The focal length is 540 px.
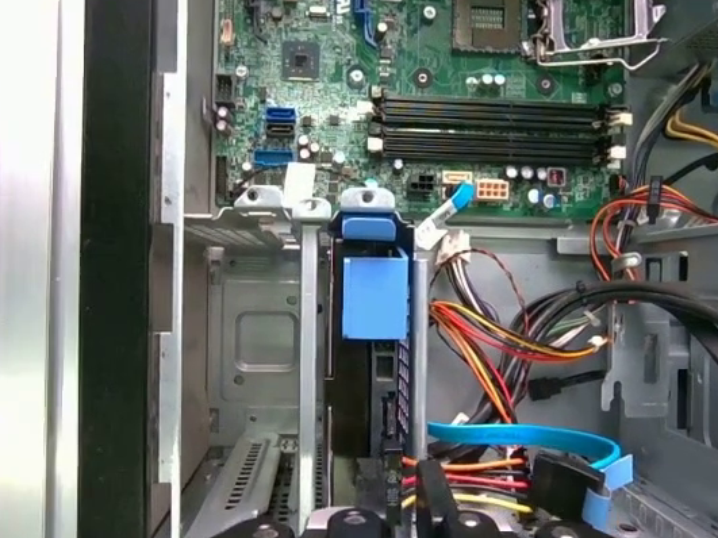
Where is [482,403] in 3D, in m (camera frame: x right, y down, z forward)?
(0.063, 0.069, 0.270)

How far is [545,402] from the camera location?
334 millimetres

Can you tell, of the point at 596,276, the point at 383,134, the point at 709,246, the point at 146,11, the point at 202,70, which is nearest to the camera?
the point at 146,11

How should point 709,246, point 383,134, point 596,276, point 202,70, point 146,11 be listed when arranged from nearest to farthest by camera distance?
point 146,11
point 709,246
point 202,70
point 383,134
point 596,276

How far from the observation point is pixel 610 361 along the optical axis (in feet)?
0.91

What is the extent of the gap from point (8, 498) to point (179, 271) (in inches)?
10.19

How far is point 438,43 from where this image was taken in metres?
0.32

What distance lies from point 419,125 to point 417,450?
197mm

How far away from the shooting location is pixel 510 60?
1.054 ft

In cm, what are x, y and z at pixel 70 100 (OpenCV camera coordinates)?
(-17.2, -10.1, 32.1)

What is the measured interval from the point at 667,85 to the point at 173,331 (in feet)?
1.10

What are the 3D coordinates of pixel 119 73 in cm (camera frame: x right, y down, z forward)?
(-6.8, -5.5, 15.2)

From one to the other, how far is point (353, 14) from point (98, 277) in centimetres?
23.4

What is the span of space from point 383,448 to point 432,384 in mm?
158

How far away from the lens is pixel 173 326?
0.16 meters

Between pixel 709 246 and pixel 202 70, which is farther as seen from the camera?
pixel 202 70

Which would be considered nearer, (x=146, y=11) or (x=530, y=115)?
(x=146, y=11)

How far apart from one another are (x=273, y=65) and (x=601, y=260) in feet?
0.74

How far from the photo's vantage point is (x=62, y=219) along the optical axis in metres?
0.32

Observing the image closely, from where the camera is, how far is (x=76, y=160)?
12.64 inches

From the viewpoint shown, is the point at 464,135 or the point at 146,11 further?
the point at 464,135

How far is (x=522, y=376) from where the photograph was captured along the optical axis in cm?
27.2

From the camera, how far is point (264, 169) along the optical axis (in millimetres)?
307
